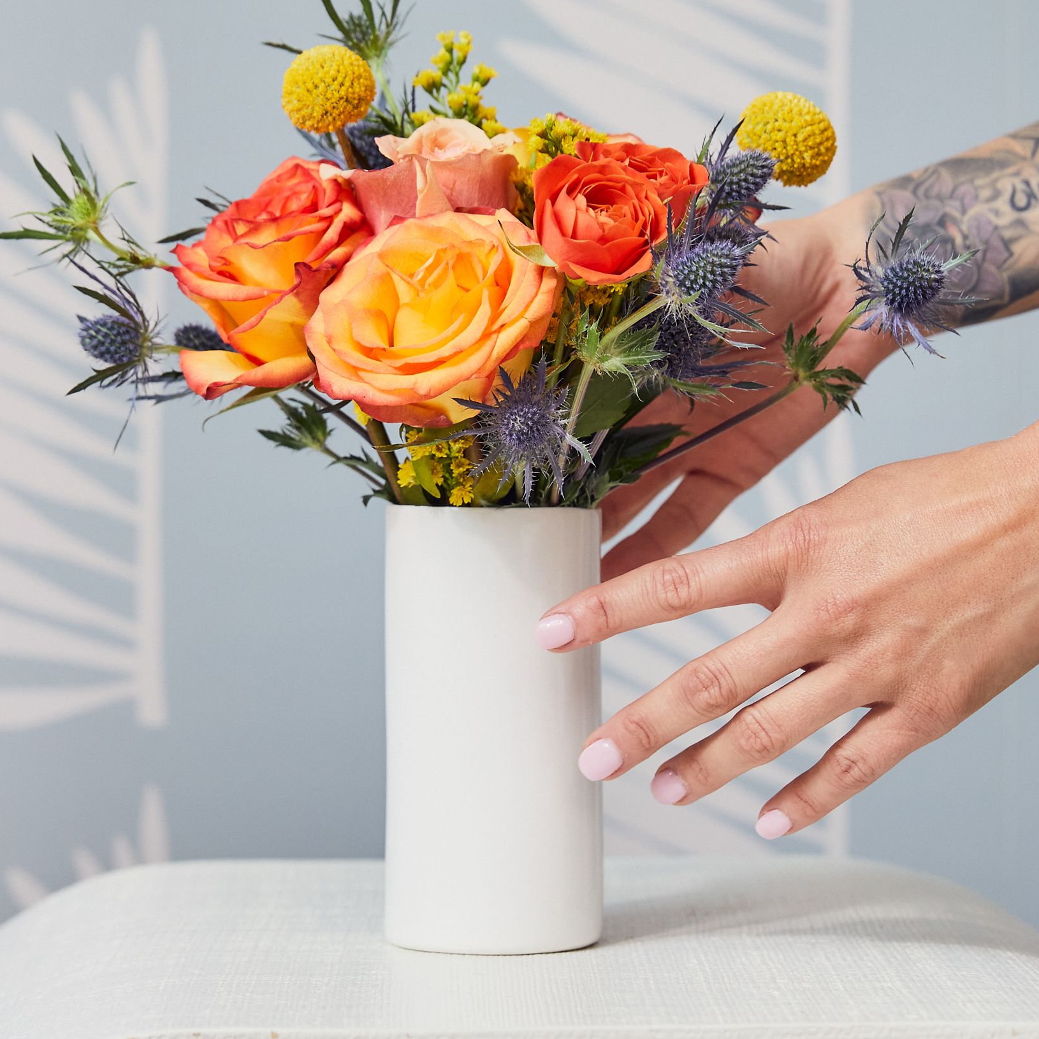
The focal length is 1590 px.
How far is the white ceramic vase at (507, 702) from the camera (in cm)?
74.3
